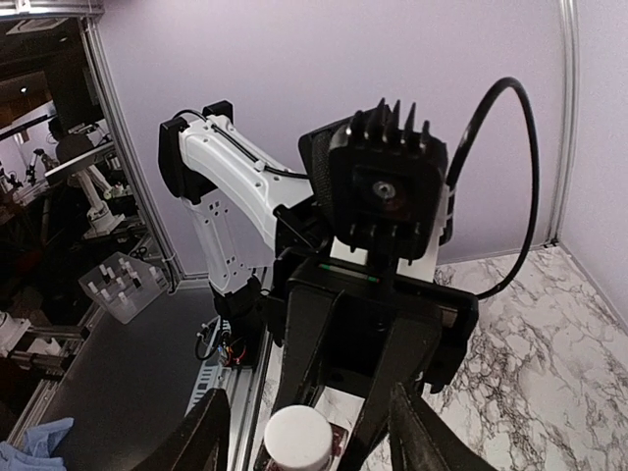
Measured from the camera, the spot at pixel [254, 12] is 0.553 metres away.
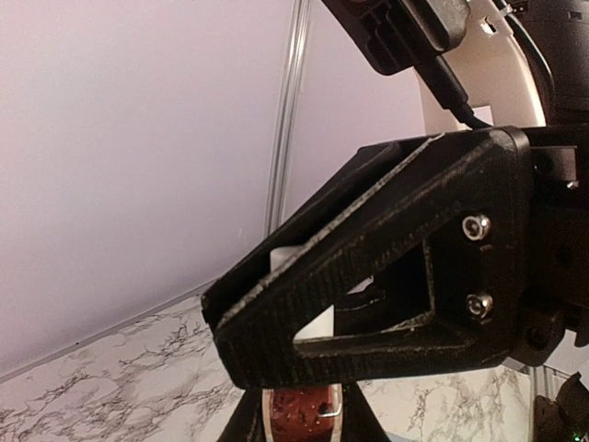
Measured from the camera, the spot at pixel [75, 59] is 0.316 metres away.
